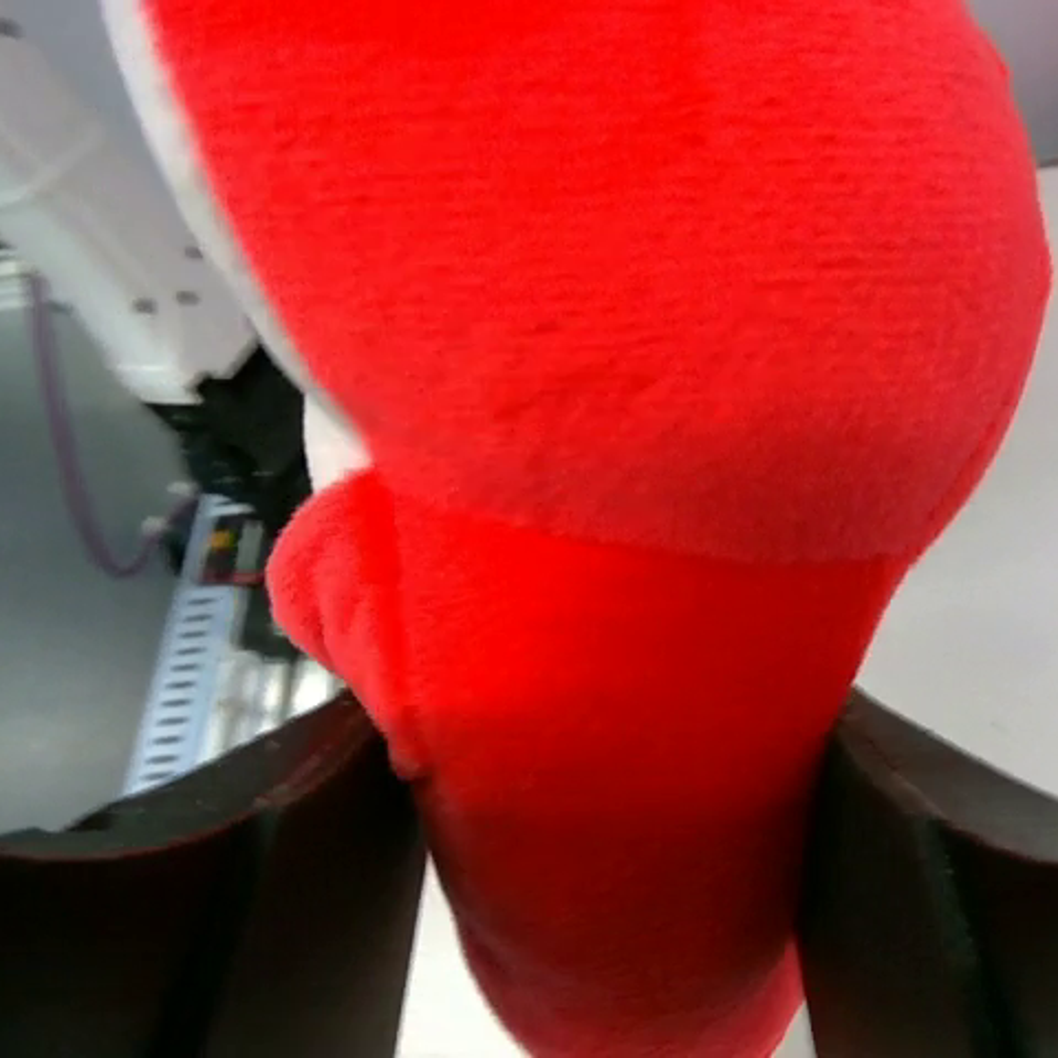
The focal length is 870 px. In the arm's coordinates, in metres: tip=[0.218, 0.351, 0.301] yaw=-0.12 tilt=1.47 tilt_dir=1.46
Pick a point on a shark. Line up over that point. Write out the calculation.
Shark: pixel (627, 333)
Going straight down, the gripper lands at: (604, 653)
Gap right in the image ≈ 0.012 m
Gap up in the image ≈ -0.012 m, ignoring height (the point only appears above the landing spot because of the viewpoint)
Image right, in the arm's axes = (cos(yaw), sin(yaw)) = (cos(-0.12), sin(-0.12)) = (0.993, -0.120)
Image up, in the arm's axes = (-sin(yaw), cos(yaw)) = (0.120, 0.993)
Move = gap right × image right + gap up × image up = 0.012 × (0.993, -0.120) + (-0.012) × (0.120, 0.993) = (0.010, -0.013) m
Target = tip + move = (0.218, 0.351) + (0.010, -0.013) = (0.228, 0.338) m
Distance to move = √(0.010² + (-0.013)²) = 0.016 m
Already lined up (within 0.02 m)? 0.016 < 0.02, so yes
